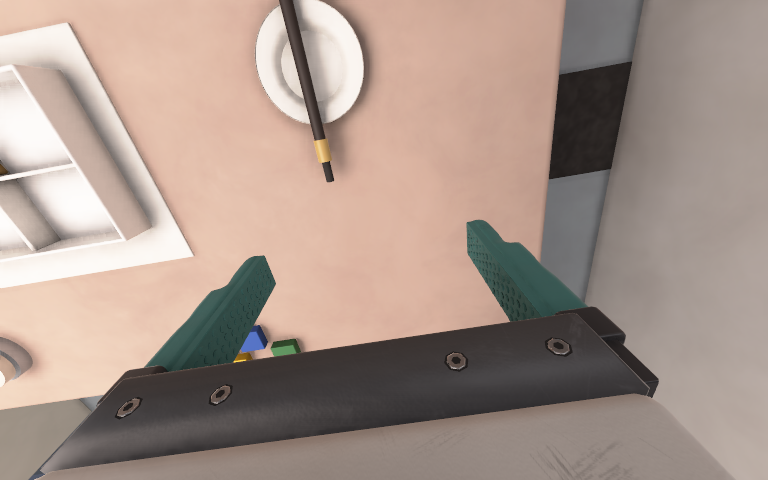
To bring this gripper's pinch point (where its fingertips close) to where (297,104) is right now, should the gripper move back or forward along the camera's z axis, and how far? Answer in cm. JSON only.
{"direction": "forward", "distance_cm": 22.5}

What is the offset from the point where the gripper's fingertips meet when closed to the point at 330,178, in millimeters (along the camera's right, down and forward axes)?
(-70, -99, 251)

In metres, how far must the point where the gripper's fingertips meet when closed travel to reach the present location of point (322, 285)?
0.40

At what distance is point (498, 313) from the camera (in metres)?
0.57

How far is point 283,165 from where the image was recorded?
427mm

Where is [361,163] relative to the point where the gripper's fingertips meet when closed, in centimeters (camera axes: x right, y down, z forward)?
(-2.6, -12.8, 27.7)

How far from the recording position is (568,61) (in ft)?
3.33

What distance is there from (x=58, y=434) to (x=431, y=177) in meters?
2.61

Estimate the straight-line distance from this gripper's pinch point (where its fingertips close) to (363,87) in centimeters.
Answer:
32.2

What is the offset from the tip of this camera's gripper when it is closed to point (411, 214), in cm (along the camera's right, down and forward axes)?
(5.7, -5.2, 31.7)

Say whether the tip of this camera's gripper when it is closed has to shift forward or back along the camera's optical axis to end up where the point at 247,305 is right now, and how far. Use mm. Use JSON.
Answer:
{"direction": "back", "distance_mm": 26}

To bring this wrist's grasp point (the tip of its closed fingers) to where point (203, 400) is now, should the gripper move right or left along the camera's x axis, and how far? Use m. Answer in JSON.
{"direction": "left", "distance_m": 0.029}

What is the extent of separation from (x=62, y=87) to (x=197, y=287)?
33.9 centimetres

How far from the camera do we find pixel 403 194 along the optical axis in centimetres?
45.3

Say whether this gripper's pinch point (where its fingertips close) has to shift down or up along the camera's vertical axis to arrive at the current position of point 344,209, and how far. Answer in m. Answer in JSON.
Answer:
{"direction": "up", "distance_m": 0.059}

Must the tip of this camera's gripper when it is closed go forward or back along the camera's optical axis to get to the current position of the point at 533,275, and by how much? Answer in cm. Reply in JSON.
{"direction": "back", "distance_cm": 5.7}

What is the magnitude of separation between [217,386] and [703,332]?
56.41 inches

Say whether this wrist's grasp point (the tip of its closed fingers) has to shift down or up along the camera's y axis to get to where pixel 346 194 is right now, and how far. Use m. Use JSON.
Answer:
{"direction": "up", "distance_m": 0.083}

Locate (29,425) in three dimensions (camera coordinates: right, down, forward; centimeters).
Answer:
(-192.9, 101.0, 148.6)

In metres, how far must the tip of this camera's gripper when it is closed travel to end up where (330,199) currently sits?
0.32
